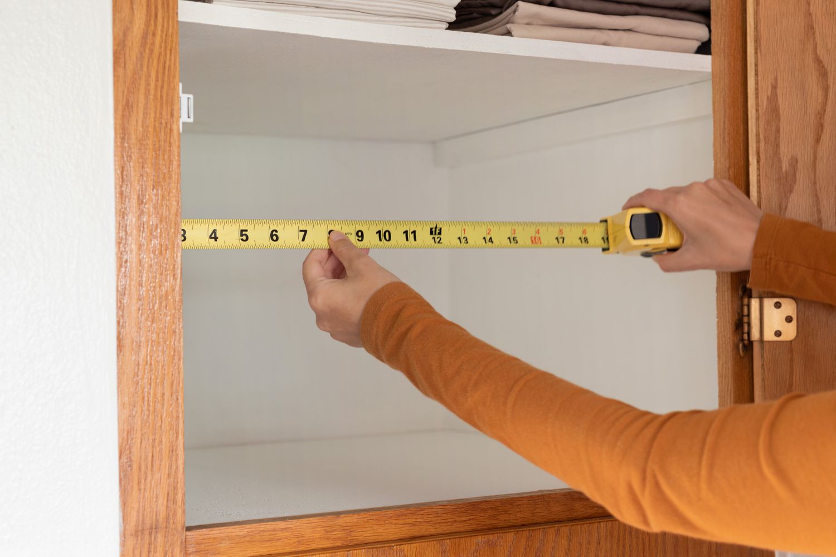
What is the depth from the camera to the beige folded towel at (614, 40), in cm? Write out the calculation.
Edges: (505, 28), (699, 46)
True span across the view ≈ 28.9 cm
Span in pixels = sqrt((699 - 505)^2 + (46 - 28)^2) = 195 px
Focal length ≈ 780 px
Depth = focal length * true span / span in pixels = 780 * 28.9 / 195 = 115.6 cm
